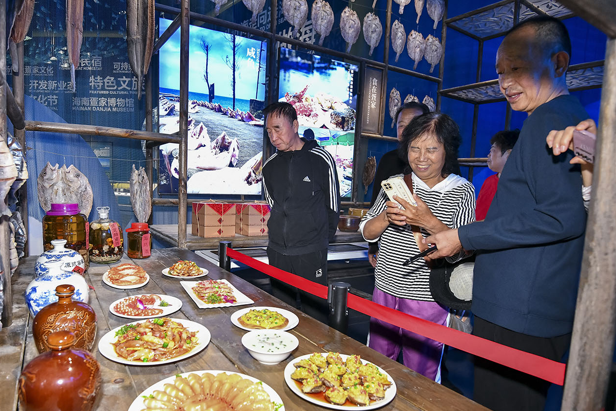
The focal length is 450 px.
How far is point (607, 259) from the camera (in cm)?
96.8
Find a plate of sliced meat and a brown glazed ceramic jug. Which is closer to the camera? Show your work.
Plate of sliced meat: at (145, 306), depth ≈ 166.8 cm
Brown glazed ceramic jug: at (59, 389), depth ≈ 90.0 cm
Compare the depths: 90.0 < 166.8
Answer: brown glazed ceramic jug
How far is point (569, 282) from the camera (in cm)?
140.2
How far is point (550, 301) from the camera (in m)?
1.399
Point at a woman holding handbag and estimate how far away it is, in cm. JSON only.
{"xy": [409, 234], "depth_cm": 198.3}
